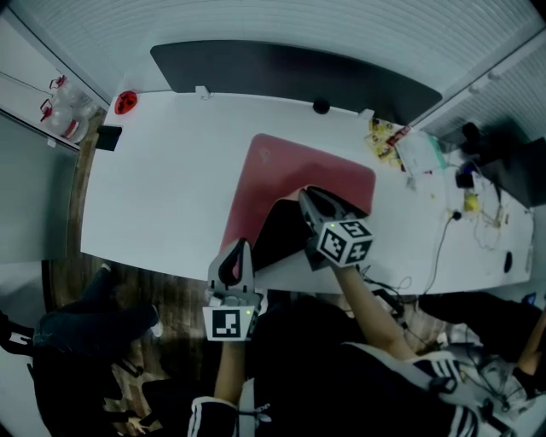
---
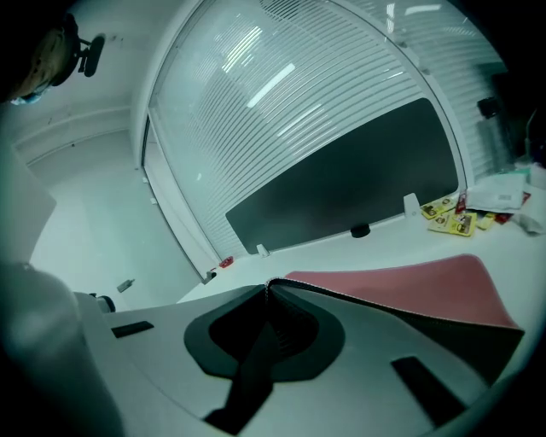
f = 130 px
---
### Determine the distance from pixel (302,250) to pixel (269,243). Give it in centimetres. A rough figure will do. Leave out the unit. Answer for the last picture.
15

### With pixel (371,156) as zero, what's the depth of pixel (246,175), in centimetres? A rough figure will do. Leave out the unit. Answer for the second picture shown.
25

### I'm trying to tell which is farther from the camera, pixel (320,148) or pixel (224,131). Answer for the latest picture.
pixel (224,131)

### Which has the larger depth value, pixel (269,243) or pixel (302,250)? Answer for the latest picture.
pixel (269,243)

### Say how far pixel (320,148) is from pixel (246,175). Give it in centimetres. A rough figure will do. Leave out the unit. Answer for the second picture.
29

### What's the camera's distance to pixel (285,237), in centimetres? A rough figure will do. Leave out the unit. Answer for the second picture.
47

